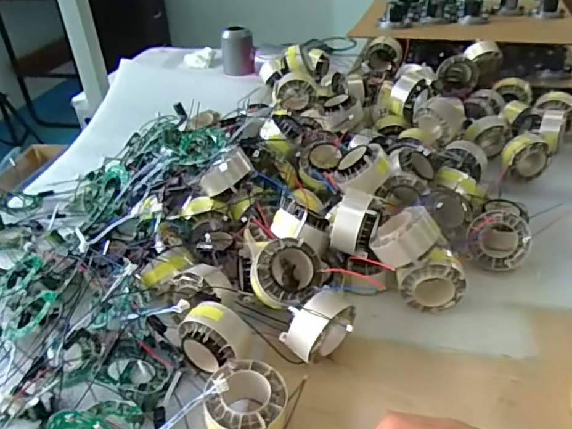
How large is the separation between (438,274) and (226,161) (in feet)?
0.852

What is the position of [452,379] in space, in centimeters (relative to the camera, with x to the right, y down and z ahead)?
(15.5, 15.3, 45.0)

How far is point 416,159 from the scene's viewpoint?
606mm

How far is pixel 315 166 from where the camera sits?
24.13 inches

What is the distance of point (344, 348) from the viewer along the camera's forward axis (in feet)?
1.574

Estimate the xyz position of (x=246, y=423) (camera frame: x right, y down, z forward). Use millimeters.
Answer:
(-30, 161, 374)

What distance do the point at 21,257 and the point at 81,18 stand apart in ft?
1.753

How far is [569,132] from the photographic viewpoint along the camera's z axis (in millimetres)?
803

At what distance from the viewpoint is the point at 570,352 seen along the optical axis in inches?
17.97

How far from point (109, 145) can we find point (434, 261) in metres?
0.685

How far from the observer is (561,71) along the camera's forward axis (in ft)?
2.902

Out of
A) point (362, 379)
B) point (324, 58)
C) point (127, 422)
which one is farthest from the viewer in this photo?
point (324, 58)

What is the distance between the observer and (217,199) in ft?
1.901

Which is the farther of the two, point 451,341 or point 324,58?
point 324,58

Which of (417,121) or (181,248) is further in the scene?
(417,121)

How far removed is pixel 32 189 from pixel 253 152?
1.220ft

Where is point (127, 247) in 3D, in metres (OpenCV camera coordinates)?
(-0.178, 0.037, 0.546)

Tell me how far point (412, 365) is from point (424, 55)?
66.0 centimetres

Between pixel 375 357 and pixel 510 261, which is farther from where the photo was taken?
pixel 510 261

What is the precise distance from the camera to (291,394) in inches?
17.04

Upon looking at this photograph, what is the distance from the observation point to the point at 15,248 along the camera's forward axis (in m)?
0.599

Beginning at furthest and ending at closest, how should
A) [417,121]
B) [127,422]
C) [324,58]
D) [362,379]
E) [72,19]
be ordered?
1. [324,58]
2. [72,19]
3. [417,121]
4. [362,379]
5. [127,422]

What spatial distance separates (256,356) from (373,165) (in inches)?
9.64
